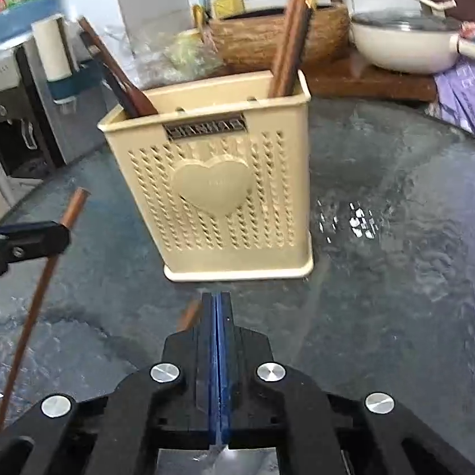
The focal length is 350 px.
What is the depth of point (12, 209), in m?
0.515
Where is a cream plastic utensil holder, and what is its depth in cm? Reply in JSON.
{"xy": [217, 177], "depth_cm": 24.0}
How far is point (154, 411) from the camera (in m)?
0.069
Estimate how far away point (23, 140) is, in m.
0.992
